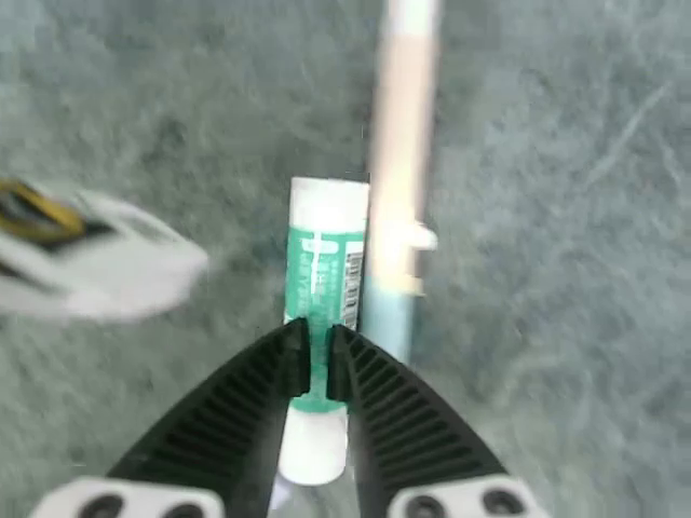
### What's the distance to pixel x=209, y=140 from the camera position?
Approx. 12.8 centimeters

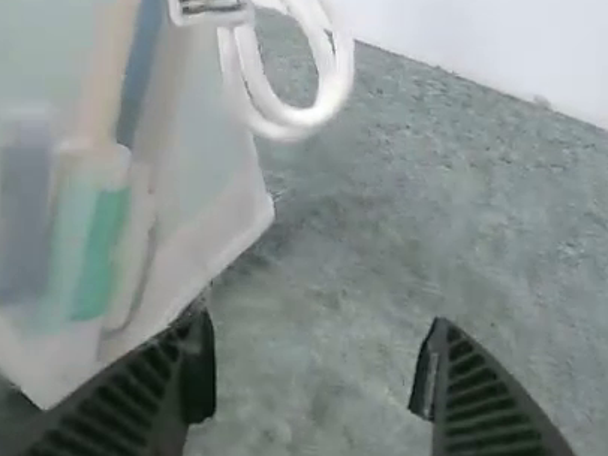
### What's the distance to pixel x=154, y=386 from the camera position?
Approx. 10.8 centimeters

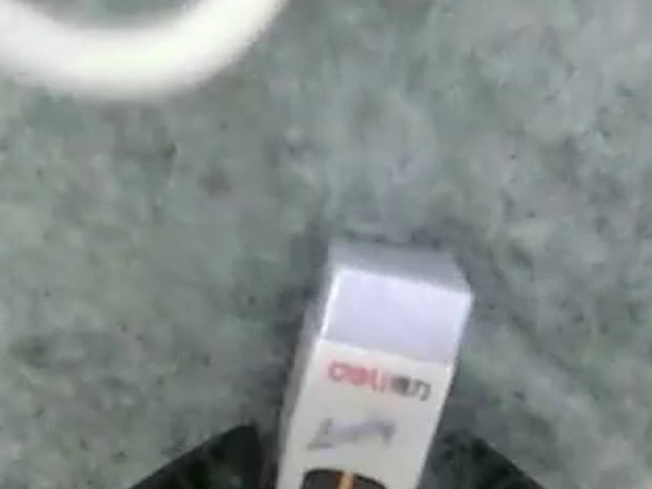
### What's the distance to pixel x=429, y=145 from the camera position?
Approx. 11.2 centimeters

